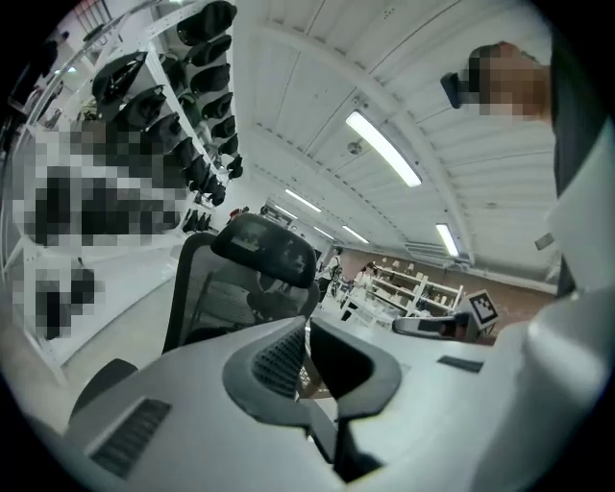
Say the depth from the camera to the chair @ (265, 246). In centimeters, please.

47.6 centimeters

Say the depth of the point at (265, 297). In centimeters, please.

50.5 centimeters

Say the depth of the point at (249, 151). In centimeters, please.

332.3 centimeters

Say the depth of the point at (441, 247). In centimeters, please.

292.5 centimeters

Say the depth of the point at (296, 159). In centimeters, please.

277.2 centimeters

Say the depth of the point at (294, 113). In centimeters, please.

179.2 centimeters

